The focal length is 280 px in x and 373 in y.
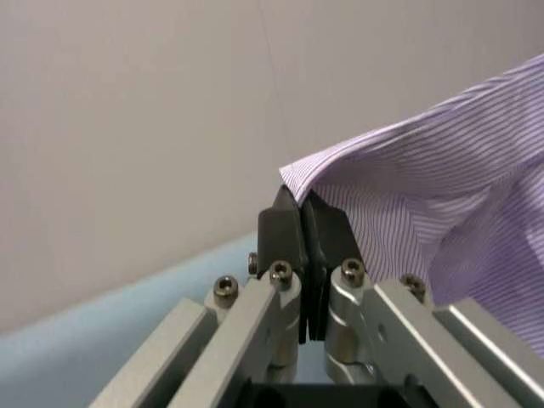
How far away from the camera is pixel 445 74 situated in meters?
0.659

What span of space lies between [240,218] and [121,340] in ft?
1.043

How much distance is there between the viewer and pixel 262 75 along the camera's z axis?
2.046ft

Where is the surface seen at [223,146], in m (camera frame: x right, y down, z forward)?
(-0.103, -0.100, 0.649)

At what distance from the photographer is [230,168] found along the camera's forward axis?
66.1 cm

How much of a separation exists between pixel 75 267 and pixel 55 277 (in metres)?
0.052

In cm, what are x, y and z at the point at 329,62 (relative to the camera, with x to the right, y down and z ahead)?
(13.9, -24.1, 63.1)

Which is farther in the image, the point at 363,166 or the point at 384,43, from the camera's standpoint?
the point at 384,43

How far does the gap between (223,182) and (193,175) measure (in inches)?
2.84

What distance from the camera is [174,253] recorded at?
2.264 feet

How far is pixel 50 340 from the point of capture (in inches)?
22.30

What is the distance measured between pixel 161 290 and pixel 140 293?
1.73 inches

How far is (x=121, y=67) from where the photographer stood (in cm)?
59.5

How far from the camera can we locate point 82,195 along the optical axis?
64.3cm

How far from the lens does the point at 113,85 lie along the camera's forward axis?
601 millimetres

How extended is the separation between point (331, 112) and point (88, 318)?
62.3cm

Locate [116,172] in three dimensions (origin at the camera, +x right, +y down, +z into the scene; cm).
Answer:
(-35.0, -5.4, 63.9)

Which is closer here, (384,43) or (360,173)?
(360,173)

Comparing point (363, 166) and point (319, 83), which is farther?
point (319, 83)

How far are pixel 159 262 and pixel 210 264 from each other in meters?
0.194

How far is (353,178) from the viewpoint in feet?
0.463
